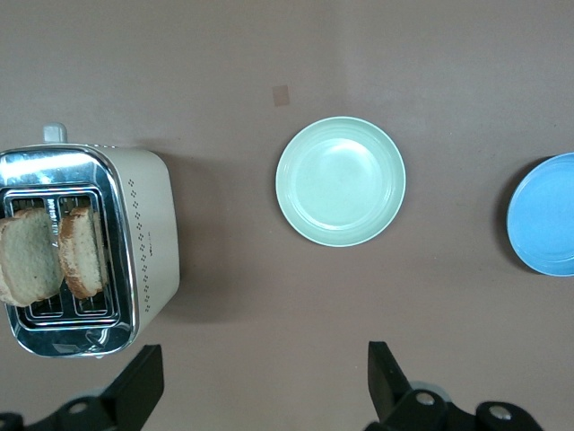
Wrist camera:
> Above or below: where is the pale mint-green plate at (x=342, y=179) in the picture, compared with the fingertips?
above
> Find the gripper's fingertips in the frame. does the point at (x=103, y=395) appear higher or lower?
lower
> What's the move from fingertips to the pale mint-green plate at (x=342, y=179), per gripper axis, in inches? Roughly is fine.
right by 4 in, up by 4 in and forward by 15 in
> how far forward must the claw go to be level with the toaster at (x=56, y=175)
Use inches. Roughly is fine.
9 in
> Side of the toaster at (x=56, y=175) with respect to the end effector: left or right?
left
